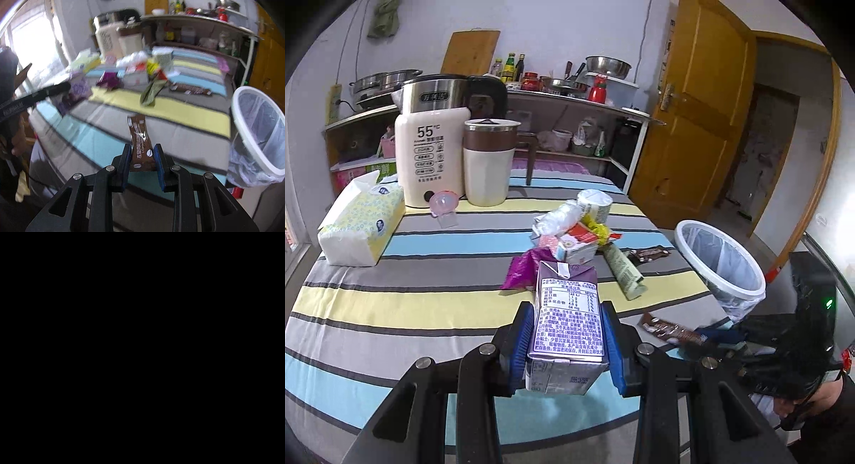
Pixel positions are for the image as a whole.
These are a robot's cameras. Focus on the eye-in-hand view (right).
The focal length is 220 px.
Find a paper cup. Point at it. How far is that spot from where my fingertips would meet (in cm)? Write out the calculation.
Where the fingertips would meet: pixel (567, 306), depth ≈ 13.1 cm
Paper cup: pixel (595, 205), depth ≈ 28.6 cm
Forward = object depth − fingertip depth = 28.6 − 13.1 = 15.5 cm
Right of the fingertips ≈ 3.7 cm
Down from the fingertips ≈ -9.3 cm
Distance = √(forward² + right² + down²) = √(15.5² + 3.7² + (-9.3)²) = 18.5 cm
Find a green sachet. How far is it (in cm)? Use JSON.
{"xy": [624, 273], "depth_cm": 25.1}
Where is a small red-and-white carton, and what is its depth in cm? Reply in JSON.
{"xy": [577, 245], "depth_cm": 24.7}
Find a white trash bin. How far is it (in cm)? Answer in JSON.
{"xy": [721, 264], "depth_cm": 46.2}
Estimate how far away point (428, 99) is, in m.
0.217
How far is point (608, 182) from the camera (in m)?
0.549
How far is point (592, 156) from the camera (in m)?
1.268
